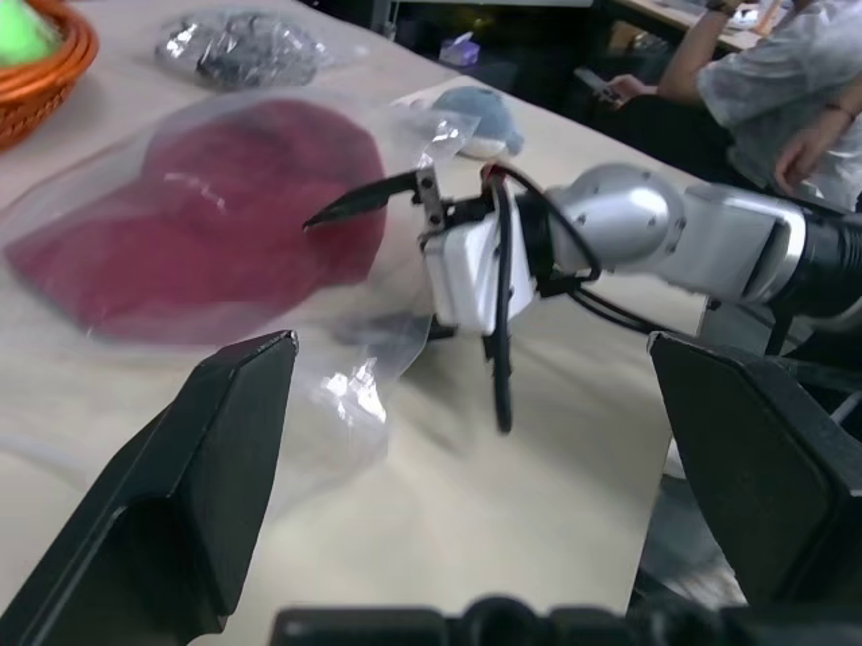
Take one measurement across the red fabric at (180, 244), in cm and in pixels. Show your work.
True size ~ 22.8 cm
Edge pixels: (56, 303), (377, 152)
Apparent size = sqrt((377 - 56)**2 + (303 - 152)**2) = 355 px
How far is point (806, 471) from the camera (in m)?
0.062
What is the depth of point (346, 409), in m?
0.278
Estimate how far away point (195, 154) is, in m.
0.332
